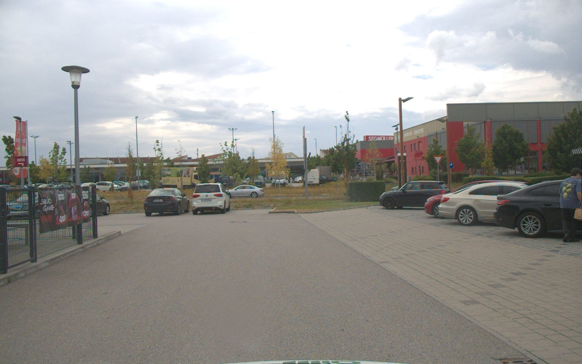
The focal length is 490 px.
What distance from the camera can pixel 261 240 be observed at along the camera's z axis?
12.7 metres

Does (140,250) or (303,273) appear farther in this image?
(140,250)

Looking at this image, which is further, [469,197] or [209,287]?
[469,197]

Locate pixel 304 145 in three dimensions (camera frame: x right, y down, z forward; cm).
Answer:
(75, -277, 4218)

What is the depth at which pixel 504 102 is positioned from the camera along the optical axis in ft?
248

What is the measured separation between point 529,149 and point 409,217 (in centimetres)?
6460

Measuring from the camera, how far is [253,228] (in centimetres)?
1638

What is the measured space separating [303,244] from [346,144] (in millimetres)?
23837

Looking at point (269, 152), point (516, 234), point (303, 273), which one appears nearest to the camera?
point (303, 273)

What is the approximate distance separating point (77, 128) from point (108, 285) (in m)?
6.19

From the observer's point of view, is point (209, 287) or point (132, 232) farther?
point (132, 232)

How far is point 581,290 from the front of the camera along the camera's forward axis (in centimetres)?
675

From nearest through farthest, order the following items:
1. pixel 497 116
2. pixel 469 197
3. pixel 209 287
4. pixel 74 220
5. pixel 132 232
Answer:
pixel 209 287
pixel 74 220
pixel 132 232
pixel 469 197
pixel 497 116

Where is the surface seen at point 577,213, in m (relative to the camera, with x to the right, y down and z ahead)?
(6.67, 0.78, 11.58)

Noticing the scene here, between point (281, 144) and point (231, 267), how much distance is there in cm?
5604

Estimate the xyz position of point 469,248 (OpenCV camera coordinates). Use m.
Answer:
(3.92, 1.48, 11.01)

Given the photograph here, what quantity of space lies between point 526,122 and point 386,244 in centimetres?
7273

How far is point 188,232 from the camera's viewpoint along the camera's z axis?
48.8ft

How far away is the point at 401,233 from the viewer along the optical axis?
14.3m

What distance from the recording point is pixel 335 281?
7.59 meters

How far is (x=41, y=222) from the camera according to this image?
29.0 ft

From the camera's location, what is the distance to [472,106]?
246 ft

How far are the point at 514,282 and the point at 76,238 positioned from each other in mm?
10094
